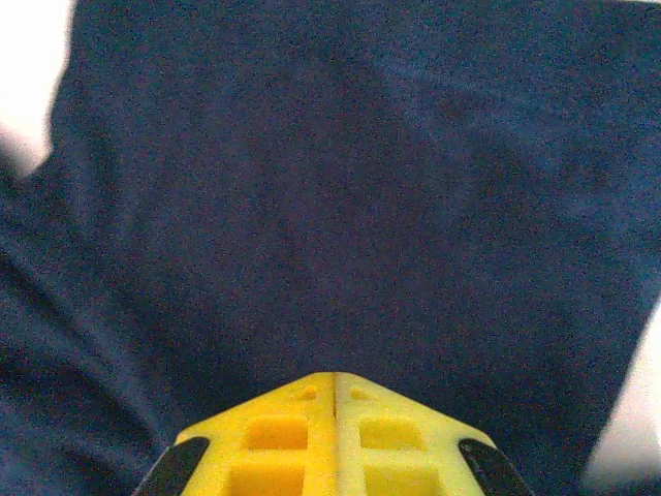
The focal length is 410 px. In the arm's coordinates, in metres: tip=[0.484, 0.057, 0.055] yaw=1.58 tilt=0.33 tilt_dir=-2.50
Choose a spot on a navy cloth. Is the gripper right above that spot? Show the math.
Navy cloth: pixel (396, 193)
Where the gripper would land: (356, 331)
Gap right in the picture ≈ 0.011 m
Gap up in the picture ≈ 0.043 m
Picture right, in the arm's axes = (cos(yaw), sin(yaw)) = (cos(1.58), sin(1.58)) = (-0.009, 1.000)
Picture up, in the arm's axes = (-sin(yaw), cos(yaw)) = (-1.000, -0.009)
Move = gap right * picture right + gap up * picture up = 0.011 * (-0.009, 1.000) + 0.043 * (-1.000, -0.009) = (-0.043, 0.011) m
Goal = tip + move = (0.484, 0.057) + (-0.043, 0.011) = (0.441, 0.068) m
Length of the move = sqrt((-0.043)^2 + 0.011^2) = 0.044 m
Lined up (within 0.02 m)? 0.044 >= 0.02, so no
